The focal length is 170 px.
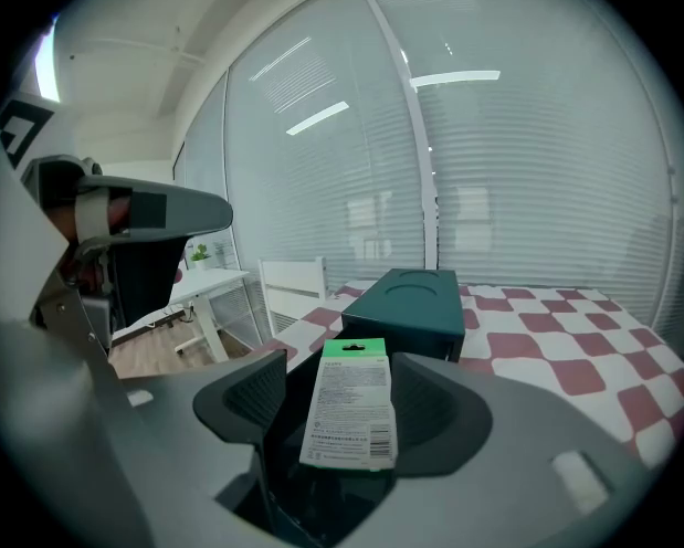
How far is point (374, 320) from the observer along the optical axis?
0.189 meters

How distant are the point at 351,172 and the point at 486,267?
48.2 centimetres

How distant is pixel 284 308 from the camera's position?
62.6 centimetres

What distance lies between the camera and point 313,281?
20.26 inches

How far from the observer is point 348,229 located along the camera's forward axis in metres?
0.540

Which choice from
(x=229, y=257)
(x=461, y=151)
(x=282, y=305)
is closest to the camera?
(x=461, y=151)

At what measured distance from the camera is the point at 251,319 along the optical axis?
1.056 m

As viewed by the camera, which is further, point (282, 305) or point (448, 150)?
point (282, 305)

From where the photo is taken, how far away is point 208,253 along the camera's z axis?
3.948ft

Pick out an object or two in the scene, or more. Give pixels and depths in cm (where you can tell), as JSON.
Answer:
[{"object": "pack", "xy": [350, 406]}, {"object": "open box", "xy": [404, 307], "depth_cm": 20.3}]

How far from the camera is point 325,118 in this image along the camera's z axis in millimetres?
452

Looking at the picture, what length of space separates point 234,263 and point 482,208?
122.9 cm

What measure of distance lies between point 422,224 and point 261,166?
2.398ft

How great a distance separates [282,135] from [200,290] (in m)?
0.745

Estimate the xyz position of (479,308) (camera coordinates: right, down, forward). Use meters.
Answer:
(0.269, 0.069, 0.271)

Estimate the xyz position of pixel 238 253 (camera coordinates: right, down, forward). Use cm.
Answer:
(-63.9, -12.6, 93.3)

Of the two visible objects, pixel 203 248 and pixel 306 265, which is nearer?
pixel 306 265

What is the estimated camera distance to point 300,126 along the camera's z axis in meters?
0.503
